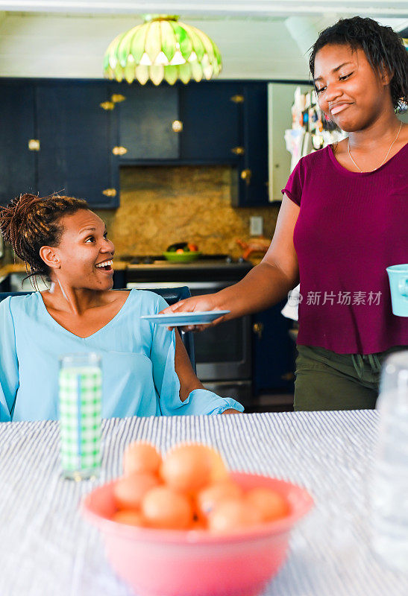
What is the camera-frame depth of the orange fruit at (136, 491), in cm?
69.3
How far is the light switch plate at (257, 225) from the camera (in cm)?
480.1
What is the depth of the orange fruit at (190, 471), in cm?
68.8
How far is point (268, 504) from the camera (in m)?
0.663
